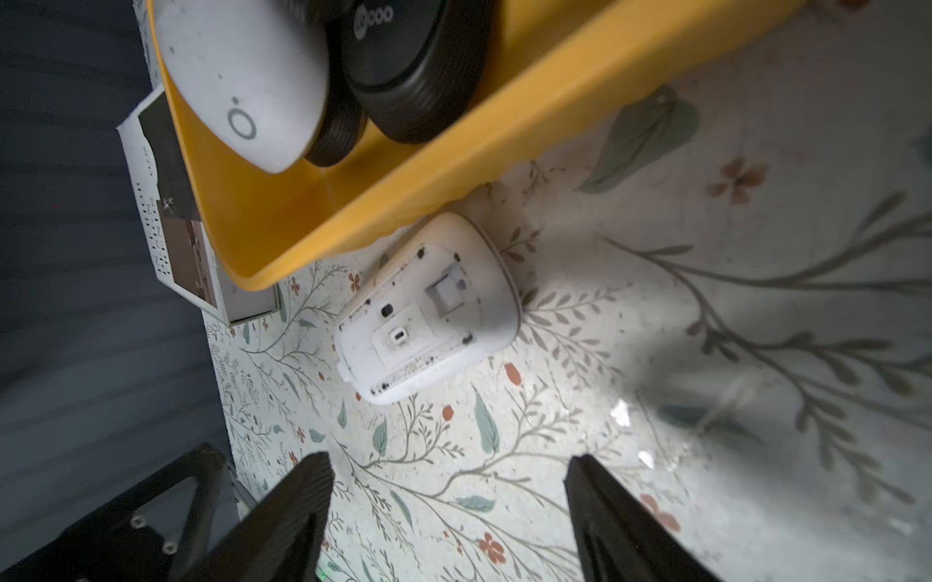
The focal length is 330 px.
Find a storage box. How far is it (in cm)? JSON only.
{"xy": [189, 269], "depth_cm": 30.6}
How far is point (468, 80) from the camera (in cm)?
10.5
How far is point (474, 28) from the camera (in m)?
0.10
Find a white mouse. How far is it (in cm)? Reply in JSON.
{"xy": [244, 59], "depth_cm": 11.2}
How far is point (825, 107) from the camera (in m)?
0.07
